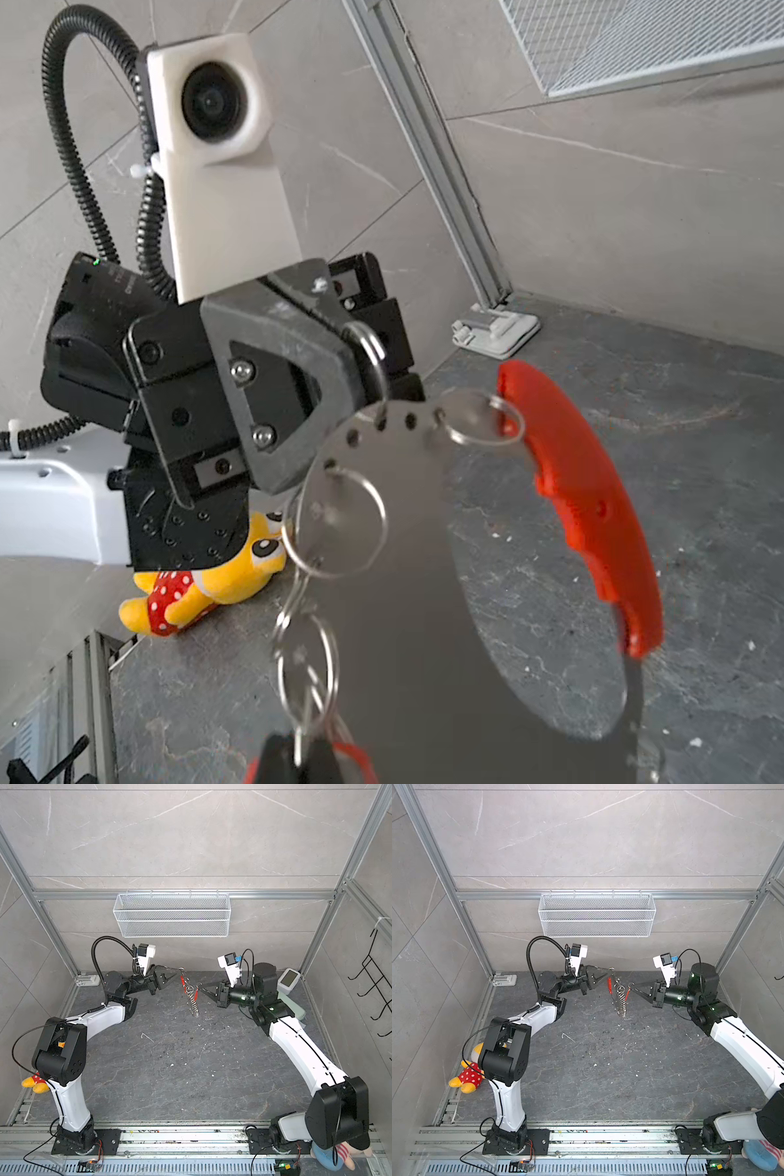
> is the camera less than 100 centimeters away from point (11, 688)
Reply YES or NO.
YES
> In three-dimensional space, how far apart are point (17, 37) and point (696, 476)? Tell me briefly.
Just about 73.3 centimeters.
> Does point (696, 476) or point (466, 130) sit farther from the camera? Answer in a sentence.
It would be point (466, 130).
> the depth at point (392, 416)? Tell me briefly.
Estimated at 14.1 centimeters.
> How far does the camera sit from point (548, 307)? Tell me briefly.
79.0 centimeters or so.
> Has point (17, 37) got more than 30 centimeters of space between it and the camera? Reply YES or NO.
YES
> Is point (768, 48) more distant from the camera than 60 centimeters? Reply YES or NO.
NO
